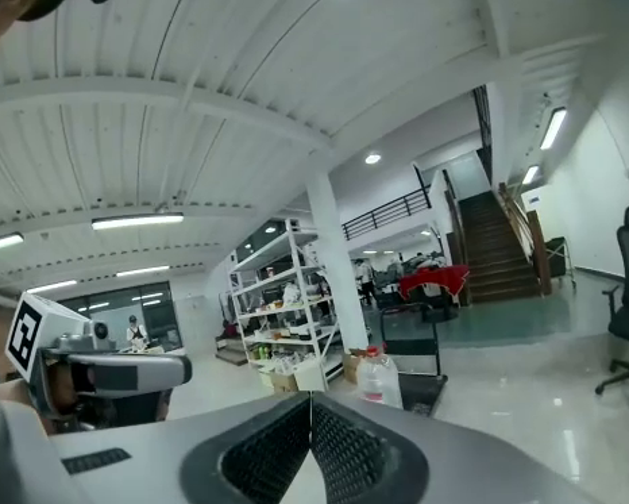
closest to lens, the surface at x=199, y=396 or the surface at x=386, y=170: the surface at x=199, y=396
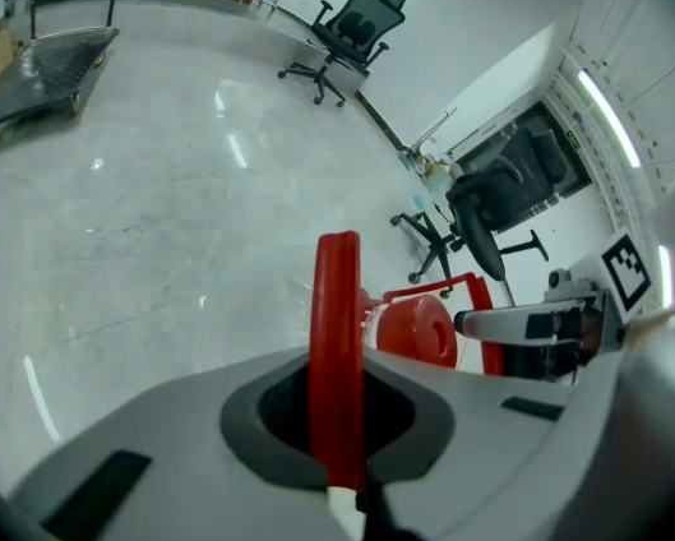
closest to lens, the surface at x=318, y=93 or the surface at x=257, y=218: the surface at x=257, y=218
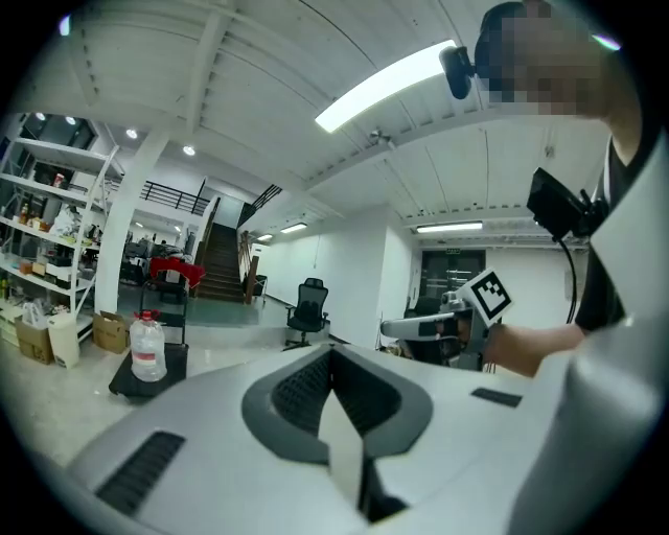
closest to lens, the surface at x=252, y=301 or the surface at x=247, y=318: the surface at x=247, y=318
